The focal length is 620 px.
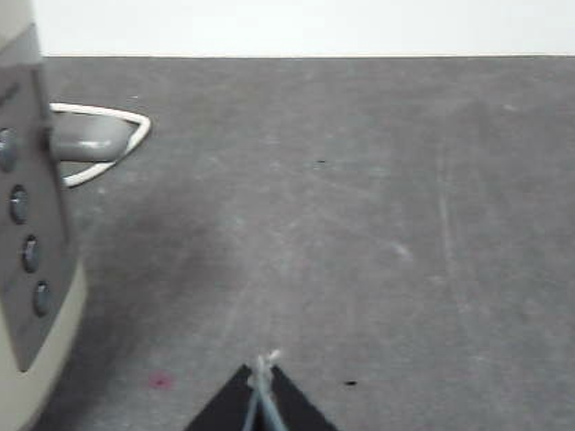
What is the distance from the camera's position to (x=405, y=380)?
0.941ft

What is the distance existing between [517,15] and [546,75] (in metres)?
0.085

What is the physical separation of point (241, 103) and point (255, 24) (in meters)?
0.164

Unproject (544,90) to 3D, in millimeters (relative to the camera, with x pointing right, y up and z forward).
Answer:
(256, 124, 641)

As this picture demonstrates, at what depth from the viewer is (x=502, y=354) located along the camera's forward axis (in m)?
0.304

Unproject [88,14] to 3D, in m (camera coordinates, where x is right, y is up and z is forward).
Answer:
(-0.223, 0.225, 0.708)

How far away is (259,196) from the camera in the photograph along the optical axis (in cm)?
44.0

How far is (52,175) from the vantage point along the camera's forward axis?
0.252 metres

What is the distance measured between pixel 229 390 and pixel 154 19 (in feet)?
2.191

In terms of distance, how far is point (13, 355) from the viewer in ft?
0.707

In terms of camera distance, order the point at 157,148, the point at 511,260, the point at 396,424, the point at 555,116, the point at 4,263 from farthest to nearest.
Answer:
the point at 555,116, the point at 157,148, the point at 511,260, the point at 396,424, the point at 4,263

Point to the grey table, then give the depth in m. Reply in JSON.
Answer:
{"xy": [479, 233], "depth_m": 0.401}

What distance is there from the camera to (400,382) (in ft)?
0.938

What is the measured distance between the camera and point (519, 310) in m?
0.334

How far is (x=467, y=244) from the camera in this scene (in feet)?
1.278

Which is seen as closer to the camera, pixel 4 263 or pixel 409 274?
pixel 4 263

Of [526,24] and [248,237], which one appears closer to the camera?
[248,237]

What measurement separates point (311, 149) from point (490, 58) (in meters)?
0.334
